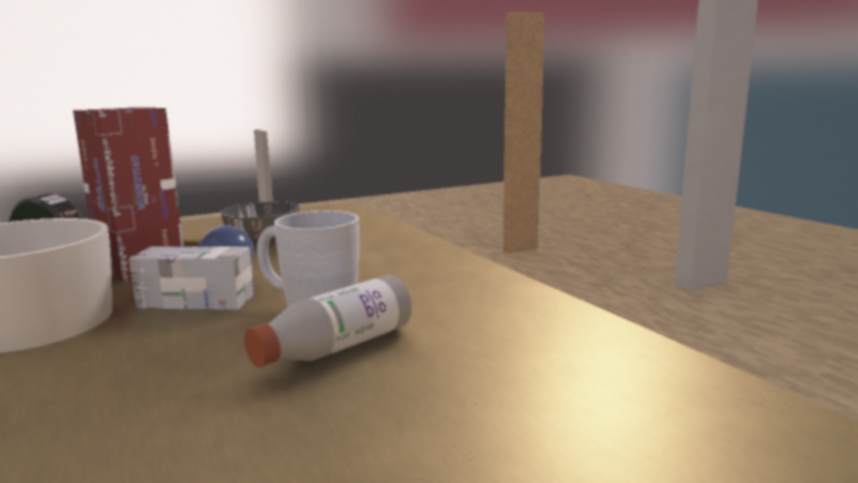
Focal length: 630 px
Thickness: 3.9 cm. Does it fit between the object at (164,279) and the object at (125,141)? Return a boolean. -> True
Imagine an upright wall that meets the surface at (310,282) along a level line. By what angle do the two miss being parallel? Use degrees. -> 5
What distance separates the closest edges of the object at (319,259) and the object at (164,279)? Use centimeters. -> 1.6
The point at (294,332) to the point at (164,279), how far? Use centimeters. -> 20.8
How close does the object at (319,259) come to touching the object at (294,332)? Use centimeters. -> 1.9
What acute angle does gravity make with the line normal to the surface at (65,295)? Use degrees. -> 85
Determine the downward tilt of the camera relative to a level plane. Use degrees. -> 15
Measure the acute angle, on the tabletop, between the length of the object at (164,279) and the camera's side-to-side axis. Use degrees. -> 4
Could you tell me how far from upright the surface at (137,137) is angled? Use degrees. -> 0
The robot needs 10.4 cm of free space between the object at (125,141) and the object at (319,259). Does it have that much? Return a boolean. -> True
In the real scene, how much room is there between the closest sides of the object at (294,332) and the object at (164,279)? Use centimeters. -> 11.7
